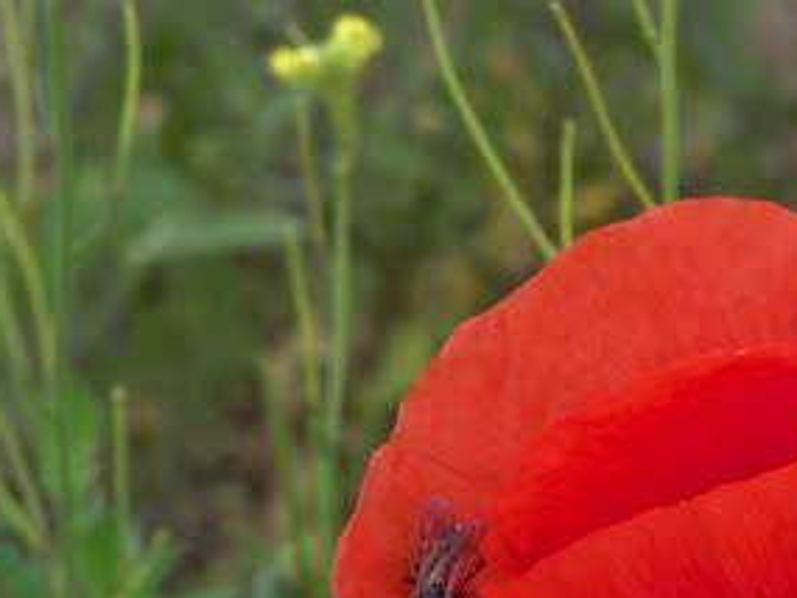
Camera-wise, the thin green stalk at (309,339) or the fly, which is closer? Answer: fly
